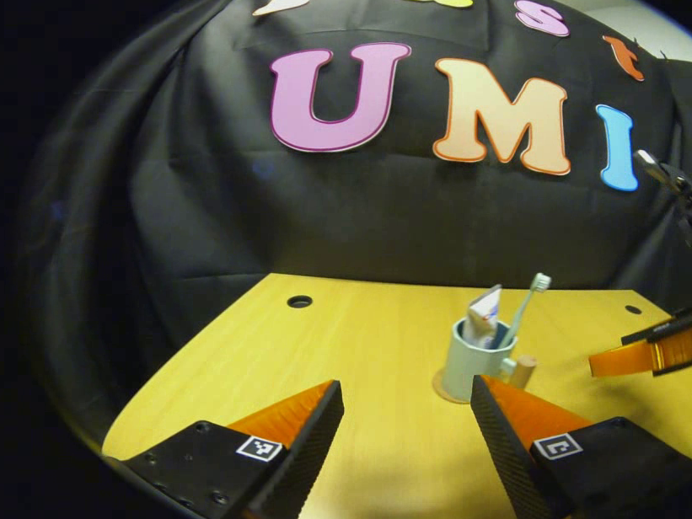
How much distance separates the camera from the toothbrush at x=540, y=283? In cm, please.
21.3 cm.
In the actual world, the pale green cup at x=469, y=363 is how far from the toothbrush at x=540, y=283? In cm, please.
12.4 cm.
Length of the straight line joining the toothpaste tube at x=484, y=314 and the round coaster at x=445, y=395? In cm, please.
14.1 cm.
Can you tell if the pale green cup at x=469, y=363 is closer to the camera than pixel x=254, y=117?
Yes.
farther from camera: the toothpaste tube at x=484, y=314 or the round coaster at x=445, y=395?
The round coaster.
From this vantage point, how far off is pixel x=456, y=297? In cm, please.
54.2 cm.
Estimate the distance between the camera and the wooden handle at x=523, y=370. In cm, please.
20.1 cm.
